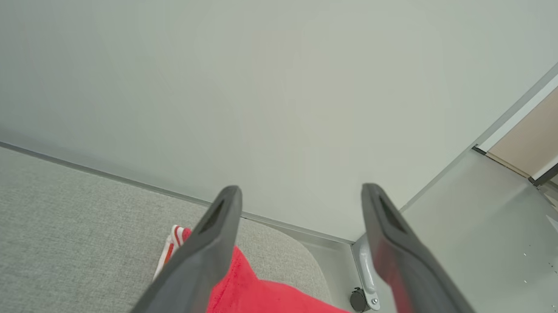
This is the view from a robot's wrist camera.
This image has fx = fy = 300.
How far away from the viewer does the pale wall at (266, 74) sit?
approximately 54.4cm

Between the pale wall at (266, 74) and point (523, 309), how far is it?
approximately 164.8cm

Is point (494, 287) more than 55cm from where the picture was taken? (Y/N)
Y

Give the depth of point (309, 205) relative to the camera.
approximately 77.6cm

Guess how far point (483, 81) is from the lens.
approximately 57.6cm

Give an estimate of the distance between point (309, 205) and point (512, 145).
approximately 300.5cm

